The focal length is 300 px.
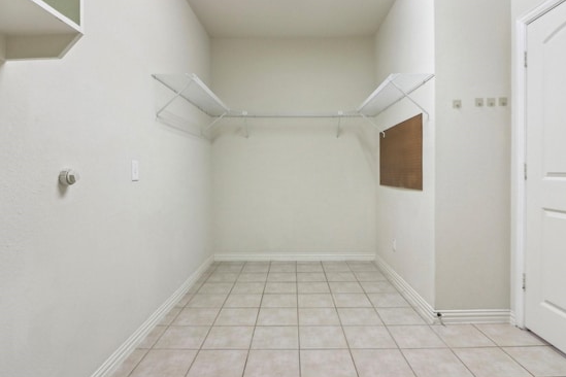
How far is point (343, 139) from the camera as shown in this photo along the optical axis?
3656mm

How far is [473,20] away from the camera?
202 centimetres

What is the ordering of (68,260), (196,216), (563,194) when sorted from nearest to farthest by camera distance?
(68,260) → (563,194) → (196,216)

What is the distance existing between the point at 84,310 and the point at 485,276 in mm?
2424

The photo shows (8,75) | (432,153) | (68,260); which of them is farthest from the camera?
(432,153)

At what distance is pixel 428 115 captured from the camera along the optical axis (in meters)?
2.18

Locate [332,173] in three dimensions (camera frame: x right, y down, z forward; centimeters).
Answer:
(61, -19, 368)

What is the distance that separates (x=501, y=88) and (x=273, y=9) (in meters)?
2.16

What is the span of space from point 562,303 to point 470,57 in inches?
64.7

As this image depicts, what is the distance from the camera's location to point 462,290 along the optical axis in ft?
6.95

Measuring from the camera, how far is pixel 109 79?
1659 millimetres

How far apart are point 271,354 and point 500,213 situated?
1.79 m

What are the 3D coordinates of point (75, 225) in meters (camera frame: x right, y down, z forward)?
(-0.93, 0.16, 1.42)

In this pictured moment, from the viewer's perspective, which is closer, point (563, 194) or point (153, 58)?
point (563, 194)

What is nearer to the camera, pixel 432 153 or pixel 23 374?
pixel 23 374

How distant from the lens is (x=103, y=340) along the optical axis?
1638mm

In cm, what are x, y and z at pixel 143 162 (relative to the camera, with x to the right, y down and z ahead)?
(-91, -18, 205)

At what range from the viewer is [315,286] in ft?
9.50

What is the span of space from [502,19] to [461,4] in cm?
30

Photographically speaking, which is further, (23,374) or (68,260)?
(68,260)

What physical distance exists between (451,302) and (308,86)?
2.69m

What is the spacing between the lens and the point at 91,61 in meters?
1.50

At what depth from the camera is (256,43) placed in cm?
365
